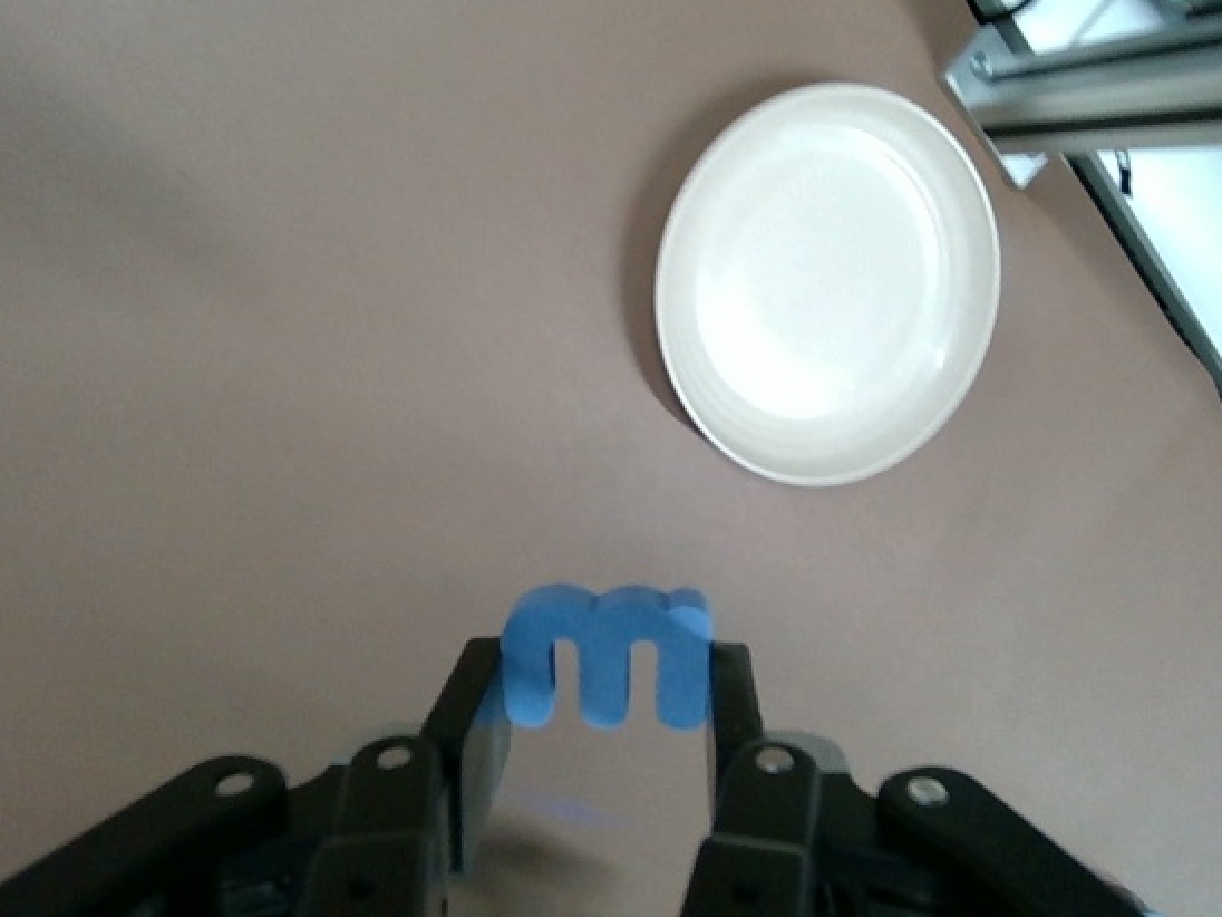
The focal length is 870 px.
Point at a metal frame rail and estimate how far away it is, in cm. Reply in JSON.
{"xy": [1169, 81], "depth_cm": 32.2}
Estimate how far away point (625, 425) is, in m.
0.44
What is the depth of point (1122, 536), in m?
0.58
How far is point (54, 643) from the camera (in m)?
0.36
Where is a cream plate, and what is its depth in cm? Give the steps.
Position in the image: (830, 282)
Edges: (827, 83), (827, 485)
Size in pixels = 485 - 83 = 402 px
Actual size: about 20.2 cm
Depth = focal length * actual size / size in pixels = 870 * 20.2 / 402 = 43.7 cm
